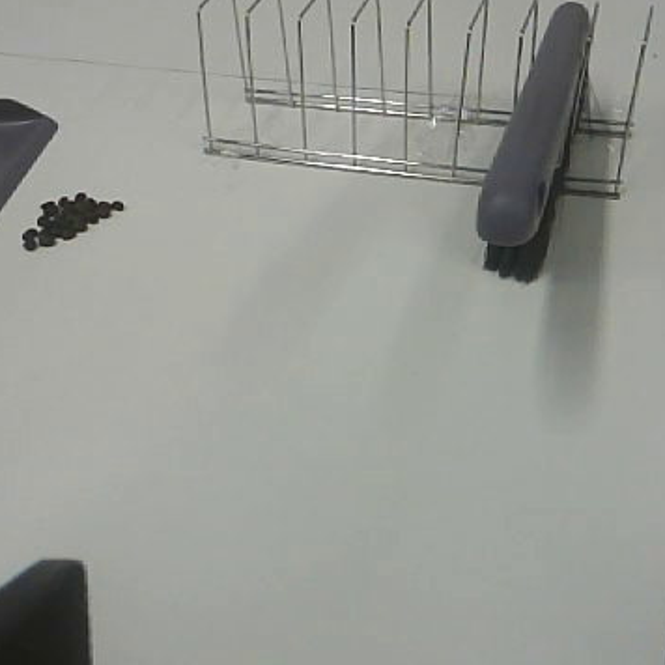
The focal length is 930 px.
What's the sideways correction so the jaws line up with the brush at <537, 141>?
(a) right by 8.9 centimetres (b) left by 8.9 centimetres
a
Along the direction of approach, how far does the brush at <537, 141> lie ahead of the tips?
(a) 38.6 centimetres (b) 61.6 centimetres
a
